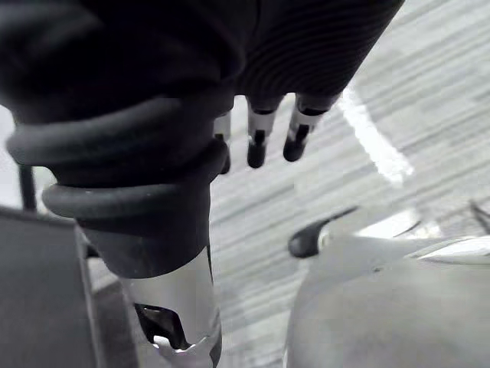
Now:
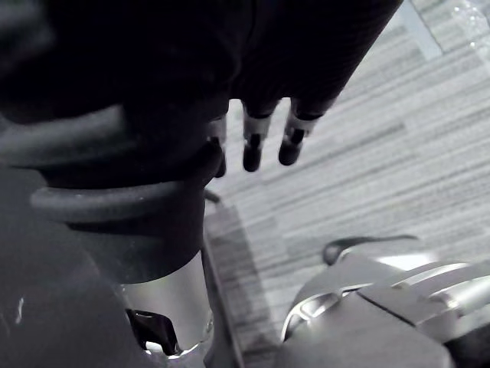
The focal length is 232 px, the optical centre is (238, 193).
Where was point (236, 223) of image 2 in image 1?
hidden
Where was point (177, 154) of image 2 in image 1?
on the gripper
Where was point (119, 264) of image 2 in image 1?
on the gripper
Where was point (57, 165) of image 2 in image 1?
on the gripper
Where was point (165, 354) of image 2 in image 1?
on the gripper
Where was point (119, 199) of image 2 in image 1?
on the gripper
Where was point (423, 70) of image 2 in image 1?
[319, 136]
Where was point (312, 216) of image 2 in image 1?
[229, 270]
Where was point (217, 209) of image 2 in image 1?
hidden
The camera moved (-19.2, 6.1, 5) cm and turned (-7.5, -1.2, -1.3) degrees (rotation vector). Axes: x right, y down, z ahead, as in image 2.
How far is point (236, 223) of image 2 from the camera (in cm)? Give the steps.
In image 1: hidden, so can't triangulate
Depth by eye ≈ 61.2 cm
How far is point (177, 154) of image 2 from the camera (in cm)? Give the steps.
In image 1: it moves with the camera, so can't triangulate
Depth by eye ≈ 5.1 cm
